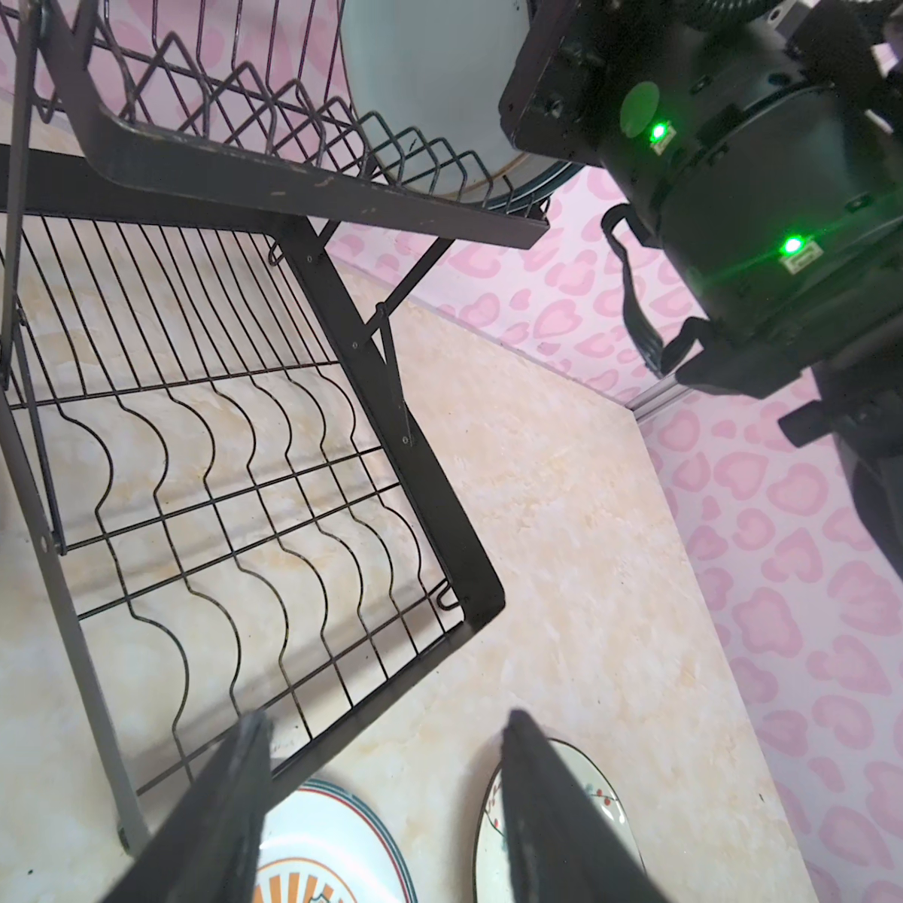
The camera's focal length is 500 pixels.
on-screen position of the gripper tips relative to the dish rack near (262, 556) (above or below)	below
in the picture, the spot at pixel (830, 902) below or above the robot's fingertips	below
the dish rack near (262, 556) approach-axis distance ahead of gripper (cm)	23.1
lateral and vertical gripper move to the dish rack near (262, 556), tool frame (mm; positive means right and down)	-88, 141
